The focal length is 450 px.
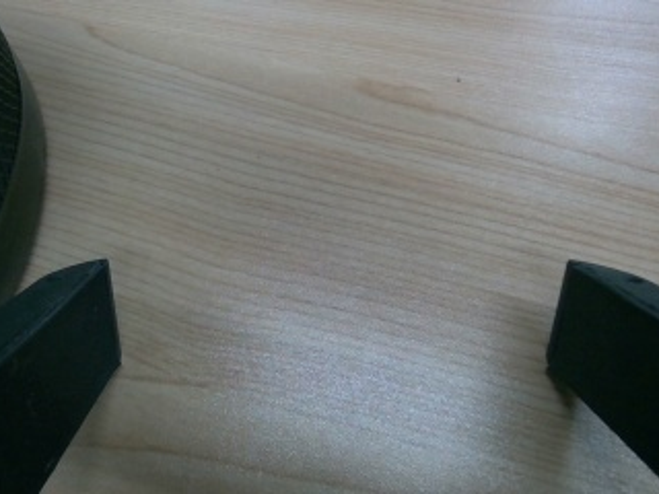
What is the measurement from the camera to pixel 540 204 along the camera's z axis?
4.72 inches

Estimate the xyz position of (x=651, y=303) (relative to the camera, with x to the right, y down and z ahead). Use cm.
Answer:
(4.8, 0.8, 7.1)

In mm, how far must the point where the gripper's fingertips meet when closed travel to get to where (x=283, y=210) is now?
19

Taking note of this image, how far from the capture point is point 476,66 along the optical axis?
0.142 m

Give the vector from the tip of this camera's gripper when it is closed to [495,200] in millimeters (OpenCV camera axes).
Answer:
(43, -18, 7)

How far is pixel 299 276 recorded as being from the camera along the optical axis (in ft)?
0.347

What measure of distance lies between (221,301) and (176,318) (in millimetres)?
11

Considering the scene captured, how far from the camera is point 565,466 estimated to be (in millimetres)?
92

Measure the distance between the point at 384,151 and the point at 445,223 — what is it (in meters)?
0.026

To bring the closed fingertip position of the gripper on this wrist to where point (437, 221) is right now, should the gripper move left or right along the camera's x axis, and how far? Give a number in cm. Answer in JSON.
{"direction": "right", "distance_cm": 2.7}

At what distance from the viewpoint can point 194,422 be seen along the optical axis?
89mm

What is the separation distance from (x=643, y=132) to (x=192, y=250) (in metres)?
0.129

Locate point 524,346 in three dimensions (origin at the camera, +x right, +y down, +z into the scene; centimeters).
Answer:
(4.3, 2.2, 10.2)

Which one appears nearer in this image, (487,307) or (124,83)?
(487,307)

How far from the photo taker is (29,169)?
0.353 ft

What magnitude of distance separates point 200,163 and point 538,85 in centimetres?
10.3

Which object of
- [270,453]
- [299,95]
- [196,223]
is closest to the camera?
[270,453]

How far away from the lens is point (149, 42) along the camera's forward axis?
0.454 ft

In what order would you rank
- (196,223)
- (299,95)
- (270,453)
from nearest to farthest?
(270,453) < (196,223) < (299,95)

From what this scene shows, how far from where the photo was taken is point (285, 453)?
3.48 inches

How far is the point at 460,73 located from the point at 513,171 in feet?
0.124

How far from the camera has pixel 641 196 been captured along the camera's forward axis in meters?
0.123

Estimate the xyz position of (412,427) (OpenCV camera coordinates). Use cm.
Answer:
(1.7, 3.7, 9.3)

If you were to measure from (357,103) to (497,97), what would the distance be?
0.137 ft

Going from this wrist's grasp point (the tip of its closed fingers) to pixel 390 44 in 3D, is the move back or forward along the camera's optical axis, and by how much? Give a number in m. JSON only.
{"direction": "forward", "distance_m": 0.031}

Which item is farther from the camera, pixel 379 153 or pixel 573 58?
pixel 573 58

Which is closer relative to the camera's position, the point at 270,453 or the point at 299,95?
the point at 270,453
